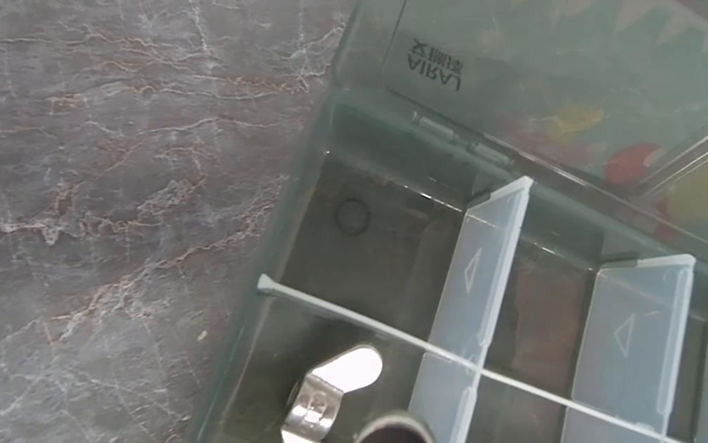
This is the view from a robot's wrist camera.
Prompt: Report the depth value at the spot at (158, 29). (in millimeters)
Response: 204 millimetres.

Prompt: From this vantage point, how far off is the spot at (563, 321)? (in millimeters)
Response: 208 millimetres.

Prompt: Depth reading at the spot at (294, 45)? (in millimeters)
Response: 212 millimetres.

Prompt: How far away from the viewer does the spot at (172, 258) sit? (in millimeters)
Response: 192 millimetres.

